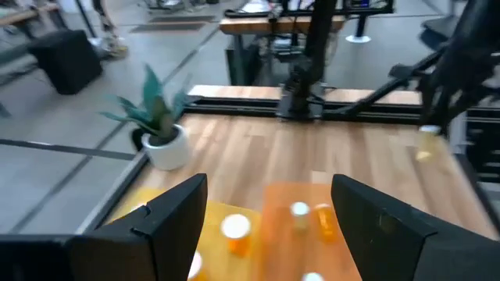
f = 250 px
<question>A list of the two items meant to run from left to right was accidentally written right to left. Which item heads that mistaken list, the white round cap at pixel column 235, row 227 or the orange bottle at pixel column 323, row 209?</question>
<answer>The orange bottle.</answer>
<question>Tapping the white round cap at pixel column 235, row 227 on its right side as the camera sees it: will that move the white round cap at pixel column 235, row 227 away from the orange bottle at pixel column 323, row 209?</question>
<answer>Yes.</answer>
